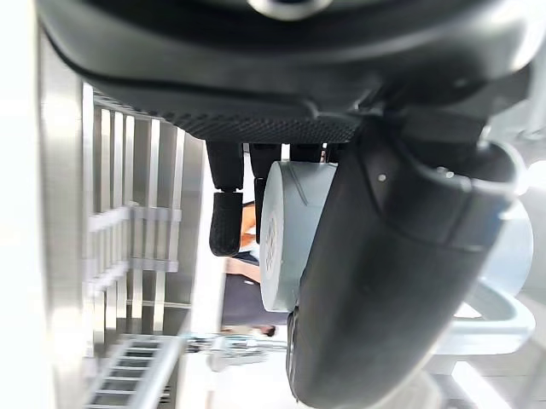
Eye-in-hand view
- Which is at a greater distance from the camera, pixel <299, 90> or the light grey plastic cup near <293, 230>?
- the light grey plastic cup near <293, 230>
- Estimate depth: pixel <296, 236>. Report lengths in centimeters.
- 8.7 cm
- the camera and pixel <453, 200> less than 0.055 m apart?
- yes
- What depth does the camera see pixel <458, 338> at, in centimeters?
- 8.6 cm
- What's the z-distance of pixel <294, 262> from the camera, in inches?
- 3.4 in
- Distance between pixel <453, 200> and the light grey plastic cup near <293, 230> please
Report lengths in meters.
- 0.051 m
